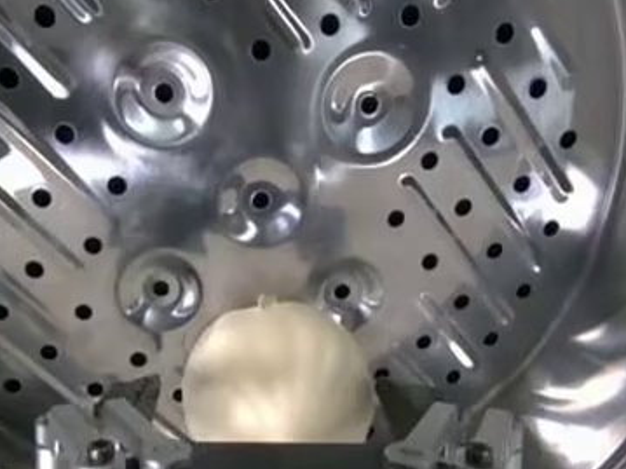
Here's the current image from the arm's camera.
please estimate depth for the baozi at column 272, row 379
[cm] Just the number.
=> 22.4
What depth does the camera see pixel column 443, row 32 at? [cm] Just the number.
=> 20.6
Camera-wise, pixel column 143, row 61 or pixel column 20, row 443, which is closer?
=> pixel column 143, row 61
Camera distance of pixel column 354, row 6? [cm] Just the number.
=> 19.7
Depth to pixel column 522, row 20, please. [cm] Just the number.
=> 21.0
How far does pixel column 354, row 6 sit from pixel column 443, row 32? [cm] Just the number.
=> 3.3
